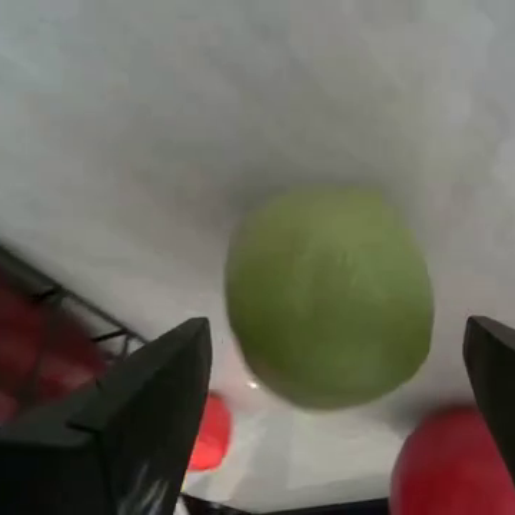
[request] How much do I need to move up or down, in my own frame, to center the gripper on the green round fruit at (x=329, y=298), in centimetres?
[reply] Up by 2.1 centimeters
[request] Which way, and how far, should the hand shift sideways to be centered on the green round fruit at (x=329, y=298), in centimetres?
[reply] Left by 0.4 centimeters
